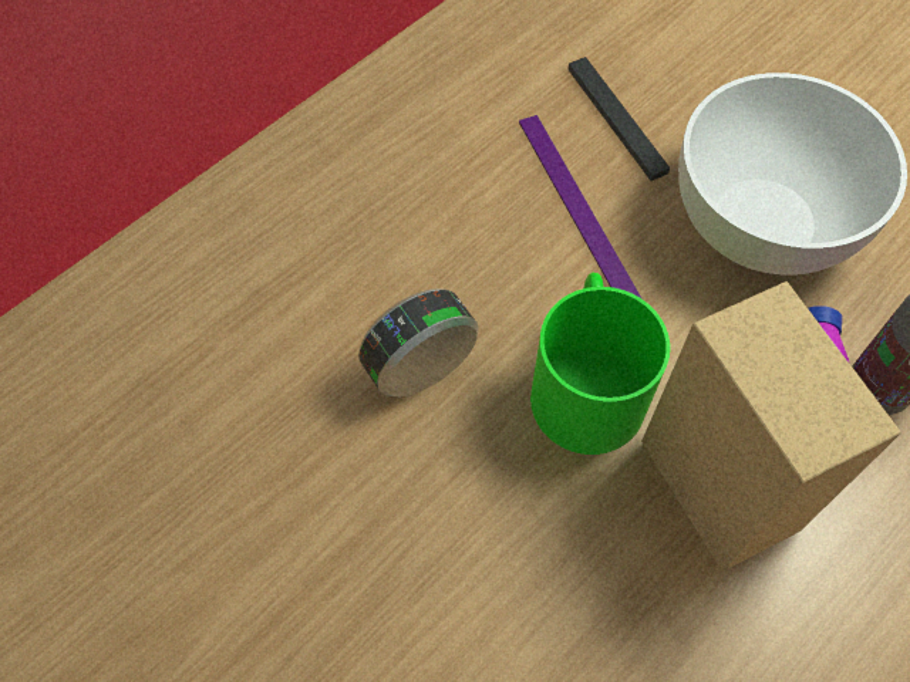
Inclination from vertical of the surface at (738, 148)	40°
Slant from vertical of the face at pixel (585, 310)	0°
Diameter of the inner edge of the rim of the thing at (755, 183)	15.5 cm
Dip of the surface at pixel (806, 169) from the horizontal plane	47°
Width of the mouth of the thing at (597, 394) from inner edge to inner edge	8.1 cm
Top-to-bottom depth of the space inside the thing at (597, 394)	8.9 cm
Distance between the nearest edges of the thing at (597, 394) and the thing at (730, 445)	0.6 cm
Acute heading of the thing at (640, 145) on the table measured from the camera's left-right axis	63°
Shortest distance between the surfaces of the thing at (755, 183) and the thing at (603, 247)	6.3 cm
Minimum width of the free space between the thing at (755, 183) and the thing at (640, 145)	3.0 cm
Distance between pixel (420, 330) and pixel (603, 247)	20.4 cm
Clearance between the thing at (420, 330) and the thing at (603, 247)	12.6 cm
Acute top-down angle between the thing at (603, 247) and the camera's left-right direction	68°
